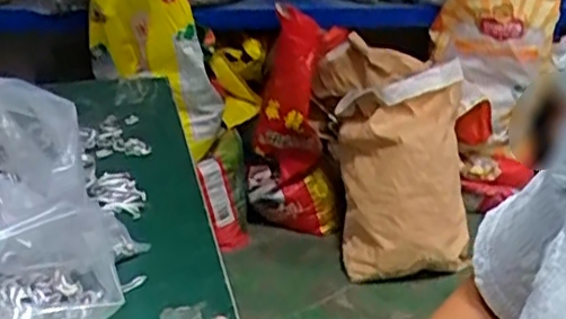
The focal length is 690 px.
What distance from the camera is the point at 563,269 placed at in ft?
0.811

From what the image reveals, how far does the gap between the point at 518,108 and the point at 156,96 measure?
131.8cm

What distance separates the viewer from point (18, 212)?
0.461 metres

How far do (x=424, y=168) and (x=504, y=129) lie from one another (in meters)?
0.430

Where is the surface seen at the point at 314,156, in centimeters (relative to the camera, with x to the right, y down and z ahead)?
(8.4, -0.9, 186.9)

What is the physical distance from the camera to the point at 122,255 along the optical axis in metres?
0.528

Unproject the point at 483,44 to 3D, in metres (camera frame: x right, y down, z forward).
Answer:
(0.549, -0.315, 1.898)

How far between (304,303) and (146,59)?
2.217 ft

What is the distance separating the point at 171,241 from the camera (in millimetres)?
566

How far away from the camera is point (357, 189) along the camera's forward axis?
5.640ft

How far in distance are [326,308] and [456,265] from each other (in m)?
0.369

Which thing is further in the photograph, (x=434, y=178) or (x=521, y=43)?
(x=521, y=43)

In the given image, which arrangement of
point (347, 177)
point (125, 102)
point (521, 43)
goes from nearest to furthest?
point (125, 102)
point (347, 177)
point (521, 43)

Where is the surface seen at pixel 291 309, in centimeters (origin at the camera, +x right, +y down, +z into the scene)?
(2.0, 35.0, 160.5)

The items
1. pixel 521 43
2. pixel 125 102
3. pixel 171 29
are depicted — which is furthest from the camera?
pixel 521 43

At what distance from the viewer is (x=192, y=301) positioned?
0.498m

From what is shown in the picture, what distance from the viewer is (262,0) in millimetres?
1923

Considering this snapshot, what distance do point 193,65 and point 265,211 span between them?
534mm

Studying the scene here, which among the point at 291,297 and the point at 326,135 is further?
the point at 326,135

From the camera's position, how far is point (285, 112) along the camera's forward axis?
1673mm

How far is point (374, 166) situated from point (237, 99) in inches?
17.41

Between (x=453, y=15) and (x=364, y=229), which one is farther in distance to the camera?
(x=453, y=15)

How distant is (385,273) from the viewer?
5.720 feet
